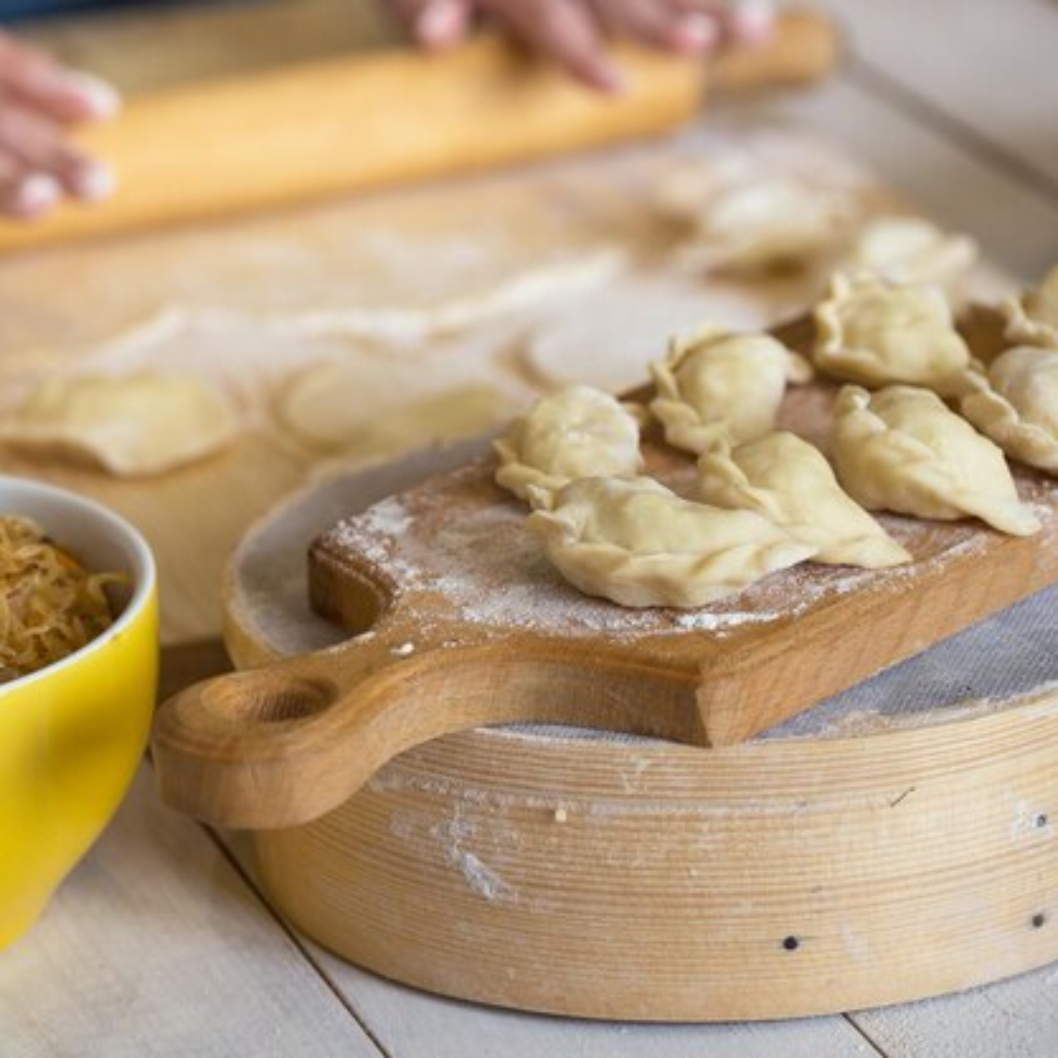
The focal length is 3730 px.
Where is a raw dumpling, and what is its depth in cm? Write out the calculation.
Pixel: (658, 544)
Opposite edges: (529, 526), (808, 556)
Size in the image = sqrt((808 - 529)^2 + (556 - 526)^2) = 281 px
True size ≈ 6.3 cm
Distance = focal length * true size / size in the image = 3730 * 6.3 / 281 = 83.6 cm
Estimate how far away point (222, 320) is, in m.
1.209
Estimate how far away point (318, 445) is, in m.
1.120
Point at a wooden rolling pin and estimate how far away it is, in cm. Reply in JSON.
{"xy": [206, 156], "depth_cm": 125.8}
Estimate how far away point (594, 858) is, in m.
0.839
